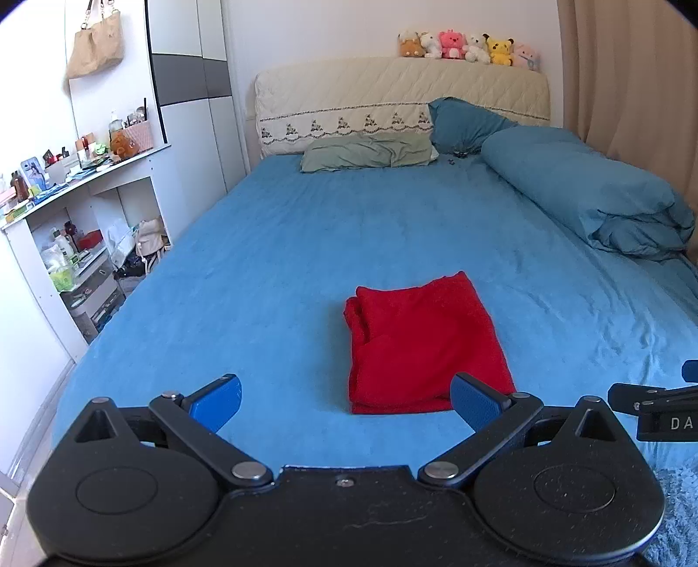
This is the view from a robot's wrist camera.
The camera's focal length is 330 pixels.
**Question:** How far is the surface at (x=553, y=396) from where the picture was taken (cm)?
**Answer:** 35 cm

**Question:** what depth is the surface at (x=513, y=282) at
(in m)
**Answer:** 0.57 m

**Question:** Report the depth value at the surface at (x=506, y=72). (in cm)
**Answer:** 128 cm

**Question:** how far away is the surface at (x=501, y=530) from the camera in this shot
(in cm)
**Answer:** 4 cm

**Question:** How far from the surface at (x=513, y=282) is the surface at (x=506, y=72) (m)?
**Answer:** 1.51 m

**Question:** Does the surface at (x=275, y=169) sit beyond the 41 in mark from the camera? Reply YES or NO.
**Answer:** YES

